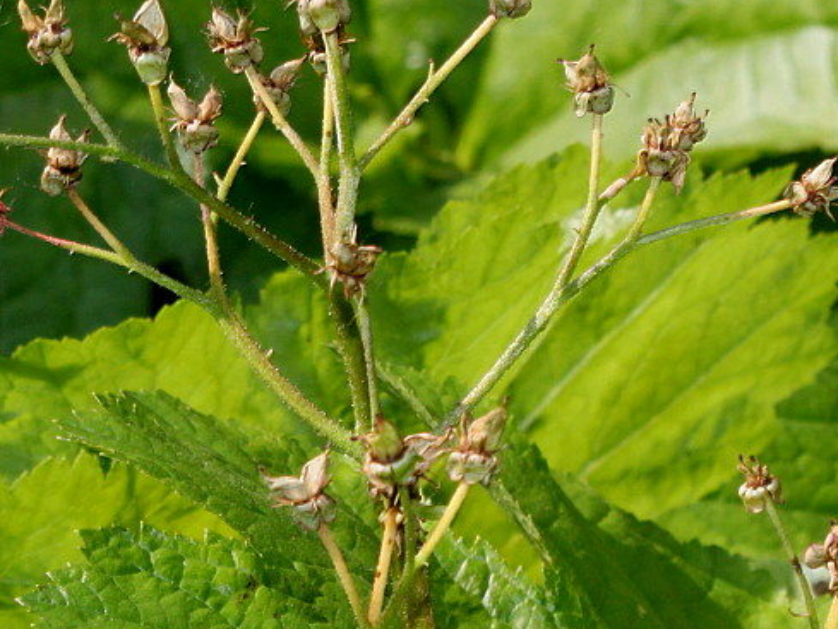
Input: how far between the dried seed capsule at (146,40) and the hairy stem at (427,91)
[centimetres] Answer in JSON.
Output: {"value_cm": 2.6}
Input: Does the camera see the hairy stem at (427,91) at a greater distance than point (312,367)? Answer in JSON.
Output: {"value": false}
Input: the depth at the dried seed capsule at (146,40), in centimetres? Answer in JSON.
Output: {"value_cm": 22.3}
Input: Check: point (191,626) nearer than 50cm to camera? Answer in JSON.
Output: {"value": true}
